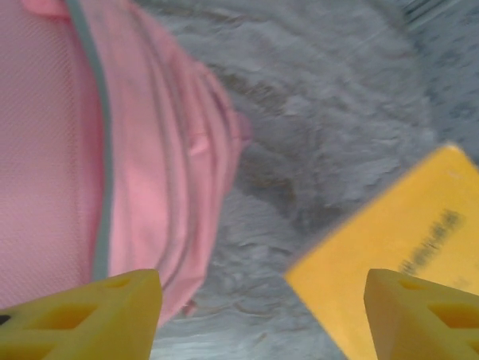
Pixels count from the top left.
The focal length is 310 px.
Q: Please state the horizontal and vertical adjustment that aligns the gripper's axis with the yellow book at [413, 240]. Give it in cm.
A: Move the gripper 9.6 centimeters to the right and 5.4 centimeters down.
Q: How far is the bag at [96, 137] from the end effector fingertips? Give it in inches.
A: Estimated at 5.6 inches.
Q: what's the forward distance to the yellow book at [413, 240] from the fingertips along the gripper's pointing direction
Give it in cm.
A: Still 9.1 centimeters.
